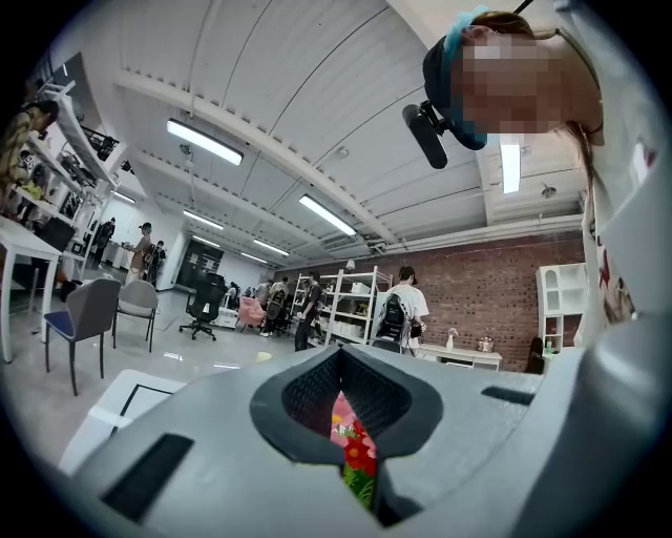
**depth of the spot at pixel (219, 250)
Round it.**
497 centimeters.

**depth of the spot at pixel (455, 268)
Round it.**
256 centimeters.

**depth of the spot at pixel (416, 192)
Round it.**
224 centimeters.

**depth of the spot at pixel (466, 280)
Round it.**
235 centimeters.

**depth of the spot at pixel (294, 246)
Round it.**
543 centimeters.

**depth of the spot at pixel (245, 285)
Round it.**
542 centimeters.

